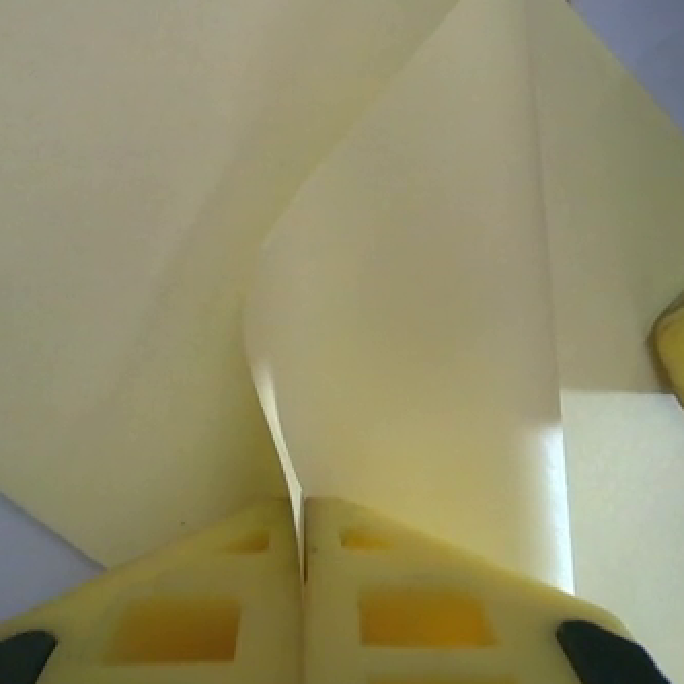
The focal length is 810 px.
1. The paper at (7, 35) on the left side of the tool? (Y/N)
Y.
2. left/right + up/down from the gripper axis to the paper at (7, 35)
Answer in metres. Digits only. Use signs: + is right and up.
(-0.034, 0.054)
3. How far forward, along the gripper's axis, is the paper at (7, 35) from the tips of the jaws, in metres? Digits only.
0.022
